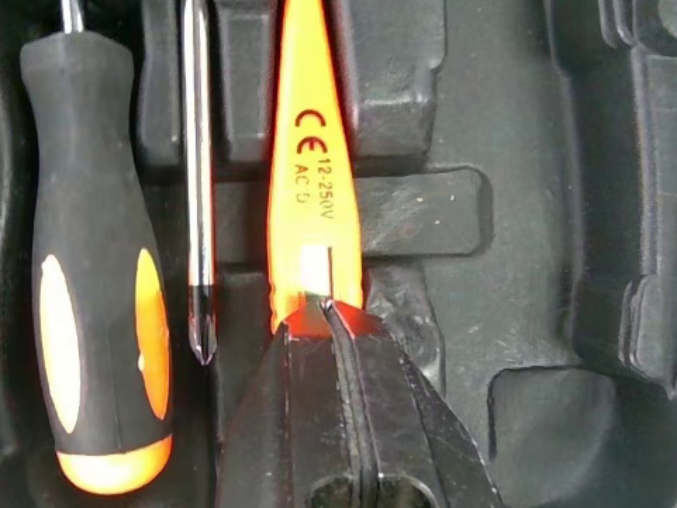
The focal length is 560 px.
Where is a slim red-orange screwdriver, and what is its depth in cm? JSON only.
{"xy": [311, 165], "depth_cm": 10.2}
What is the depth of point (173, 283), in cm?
10.9
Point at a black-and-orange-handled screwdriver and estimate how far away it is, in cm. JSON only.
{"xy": [99, 335], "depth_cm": 9.5}
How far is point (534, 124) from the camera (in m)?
0.118
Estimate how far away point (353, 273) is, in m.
0.103
